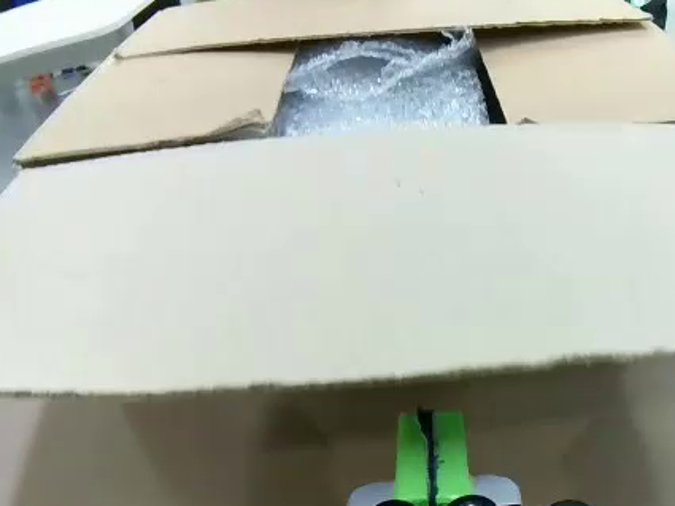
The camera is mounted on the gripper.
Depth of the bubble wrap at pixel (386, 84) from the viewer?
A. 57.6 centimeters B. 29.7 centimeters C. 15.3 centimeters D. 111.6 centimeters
B.
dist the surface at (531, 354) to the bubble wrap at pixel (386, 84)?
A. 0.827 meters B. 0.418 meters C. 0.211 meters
C.
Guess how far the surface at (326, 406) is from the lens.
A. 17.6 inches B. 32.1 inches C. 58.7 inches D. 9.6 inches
D.
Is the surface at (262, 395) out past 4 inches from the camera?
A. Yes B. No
A.
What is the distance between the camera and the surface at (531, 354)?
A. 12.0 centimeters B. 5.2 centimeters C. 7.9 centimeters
A.
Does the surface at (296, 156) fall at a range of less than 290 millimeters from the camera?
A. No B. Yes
B.
